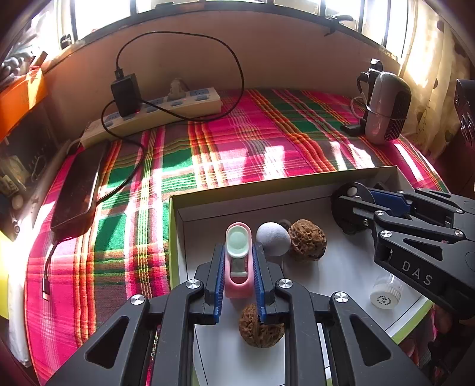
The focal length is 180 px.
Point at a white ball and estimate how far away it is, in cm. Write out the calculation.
Position in the image: (273, 237)
Edges: (264, 223), (283, 255)
Apparent span = sqrt((283 - 264)^2 + (255 - 223)^2) = 37 px
True span: about 2.6 cm
Depth = focal length * true span / apparent span = 180 * 2.6 / 37 = 12.6 cm
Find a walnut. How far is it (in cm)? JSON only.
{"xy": [258, 327], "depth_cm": 8.2}
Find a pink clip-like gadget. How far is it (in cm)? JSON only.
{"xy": [238, 261], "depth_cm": 10.7}
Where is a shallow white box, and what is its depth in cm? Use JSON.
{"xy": [297, 190], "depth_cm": 14.6}
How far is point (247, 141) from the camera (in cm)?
22.0
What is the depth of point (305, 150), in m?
0.213
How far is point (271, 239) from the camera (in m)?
0.118
